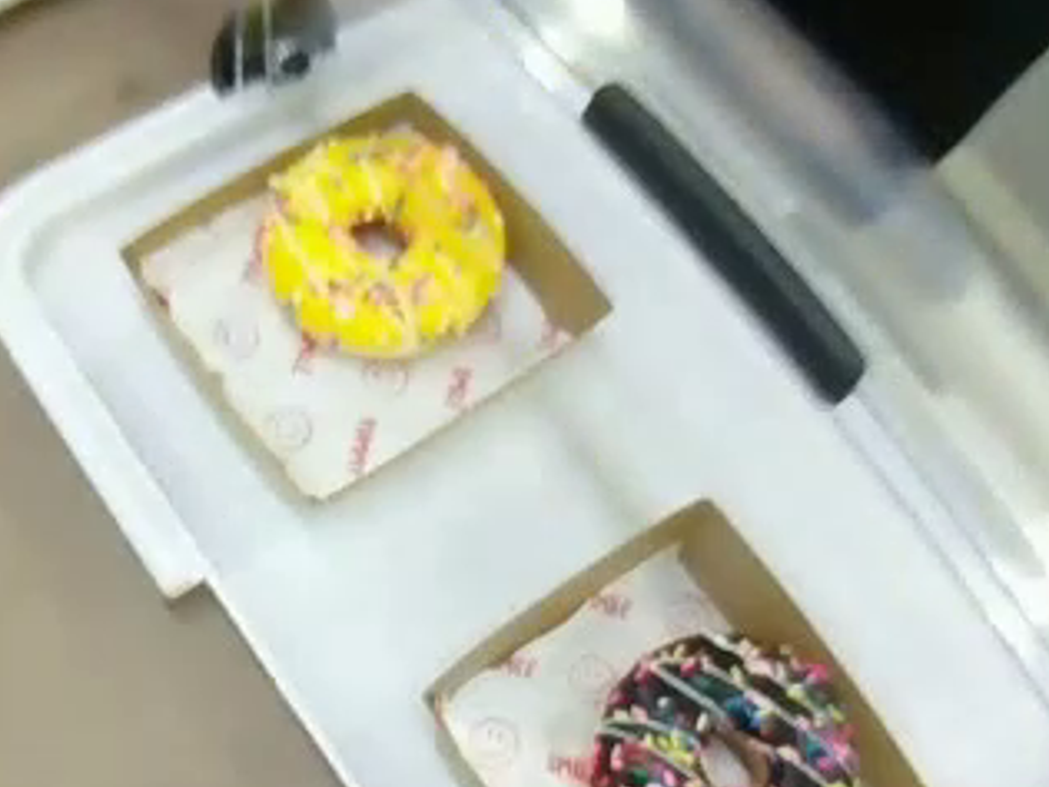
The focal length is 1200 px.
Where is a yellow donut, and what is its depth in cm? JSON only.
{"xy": [400, 187], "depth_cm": 45.6}
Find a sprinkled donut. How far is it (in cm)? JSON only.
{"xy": [702, 692], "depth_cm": 39.4}
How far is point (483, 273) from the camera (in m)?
0.45
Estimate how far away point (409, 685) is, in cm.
42.5
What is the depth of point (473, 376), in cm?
46.6
